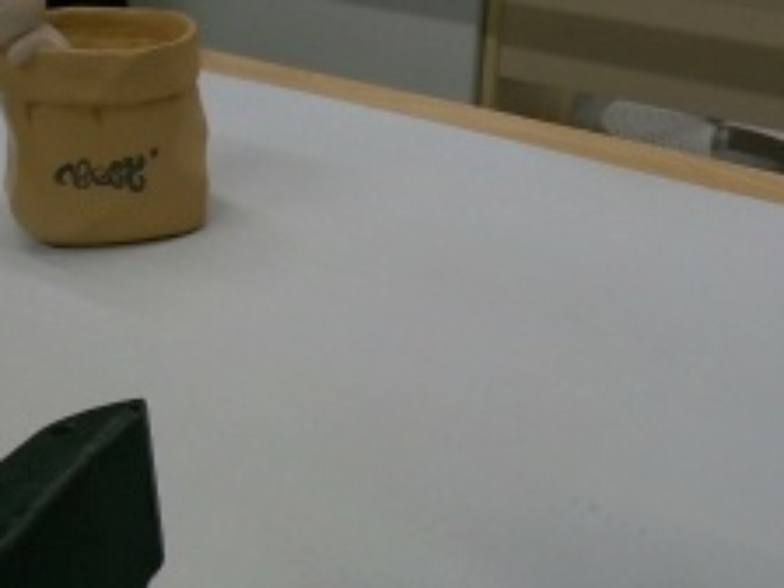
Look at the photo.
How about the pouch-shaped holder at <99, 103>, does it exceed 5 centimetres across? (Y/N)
Y
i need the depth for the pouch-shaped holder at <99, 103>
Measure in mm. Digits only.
273
